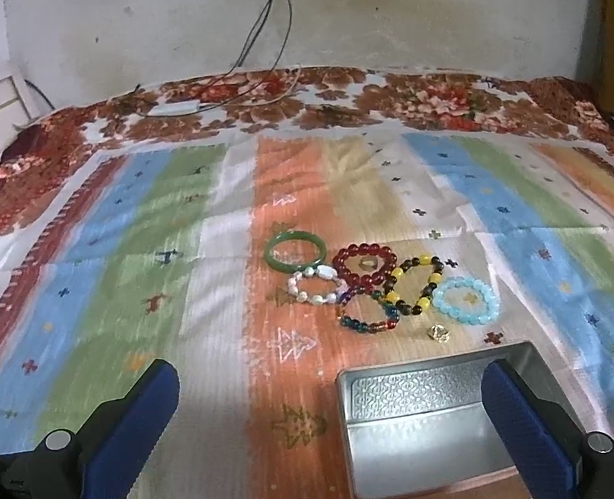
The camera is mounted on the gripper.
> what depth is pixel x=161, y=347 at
About 0.320 m
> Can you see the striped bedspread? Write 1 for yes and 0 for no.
1
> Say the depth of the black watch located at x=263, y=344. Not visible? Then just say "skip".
skip
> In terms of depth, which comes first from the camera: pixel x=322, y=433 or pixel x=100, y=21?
Pixel x=322, y=433
